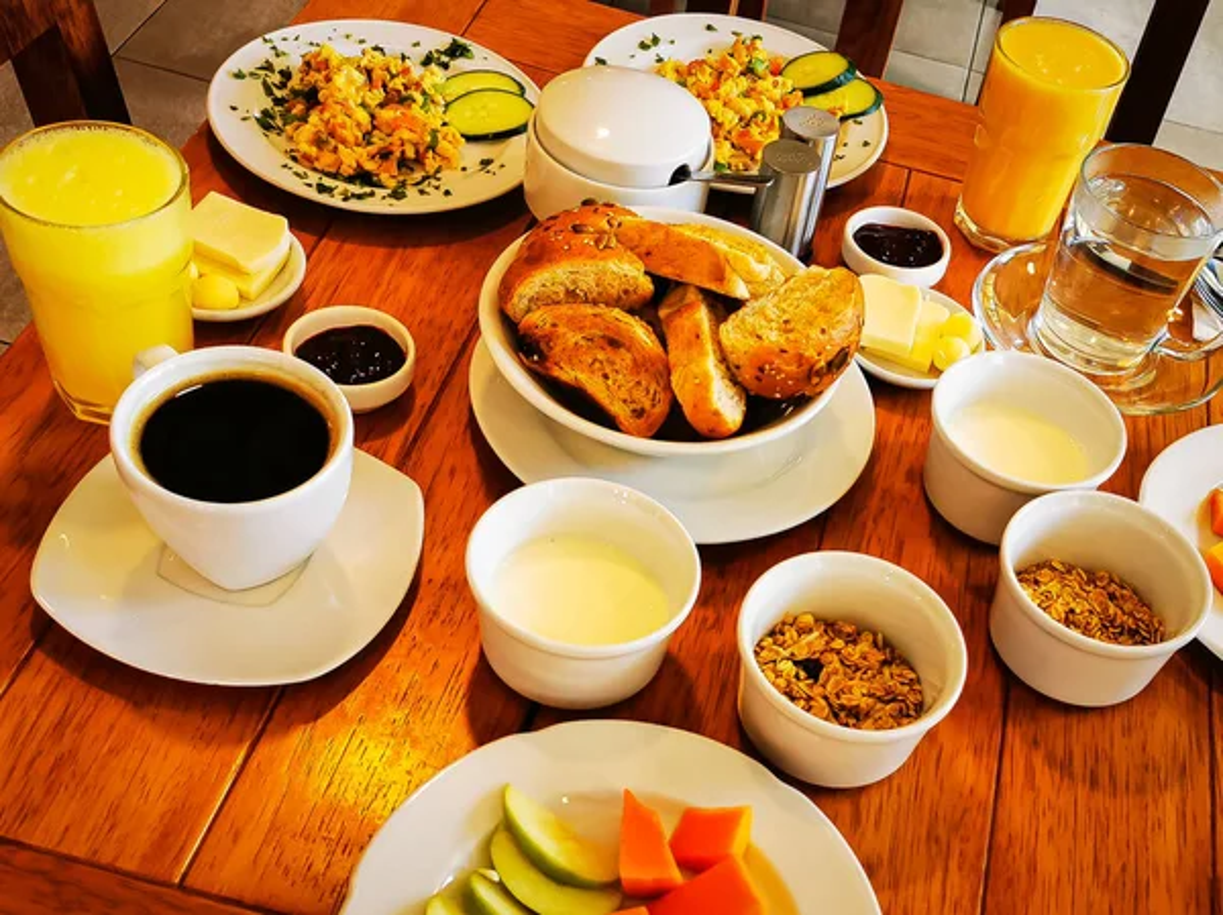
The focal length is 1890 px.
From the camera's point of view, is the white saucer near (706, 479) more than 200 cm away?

no

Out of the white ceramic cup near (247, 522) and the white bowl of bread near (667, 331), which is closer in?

the white ceramic cup

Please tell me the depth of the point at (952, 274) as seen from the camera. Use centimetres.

104.5 cm

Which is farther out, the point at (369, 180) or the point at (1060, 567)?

the point at (369, 180)

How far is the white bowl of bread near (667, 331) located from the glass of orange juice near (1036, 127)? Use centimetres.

27.0 cm

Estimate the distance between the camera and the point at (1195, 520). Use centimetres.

89.7 cm

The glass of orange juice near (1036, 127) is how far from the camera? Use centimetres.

101.2 cm

